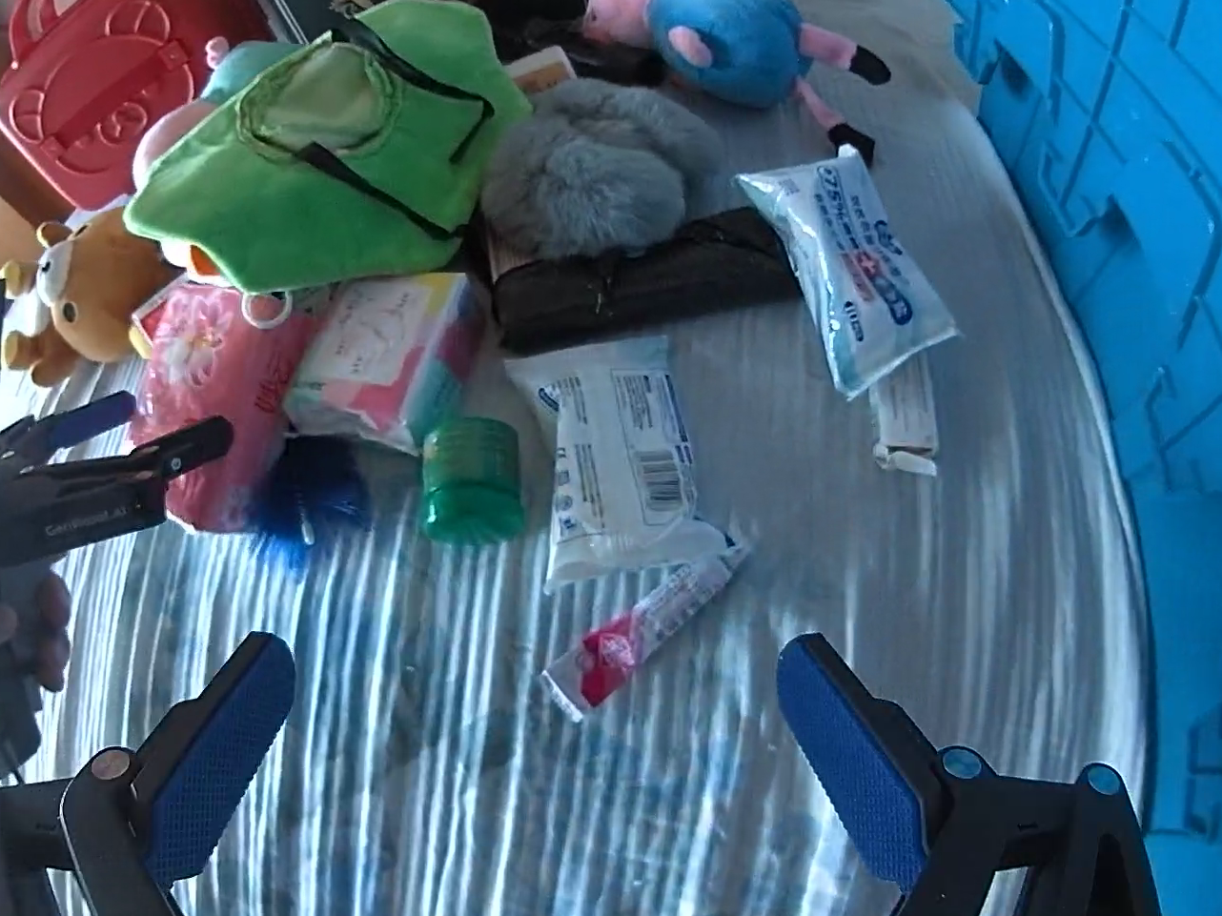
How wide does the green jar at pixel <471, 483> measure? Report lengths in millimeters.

33 mm

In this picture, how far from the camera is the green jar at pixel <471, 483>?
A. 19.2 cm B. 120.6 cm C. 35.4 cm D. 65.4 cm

A

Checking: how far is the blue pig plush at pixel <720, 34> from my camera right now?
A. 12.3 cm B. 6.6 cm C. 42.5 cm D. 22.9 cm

D

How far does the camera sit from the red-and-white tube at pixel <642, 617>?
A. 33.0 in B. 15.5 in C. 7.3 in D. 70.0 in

C

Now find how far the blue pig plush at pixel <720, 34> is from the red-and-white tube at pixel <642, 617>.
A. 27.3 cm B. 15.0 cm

A

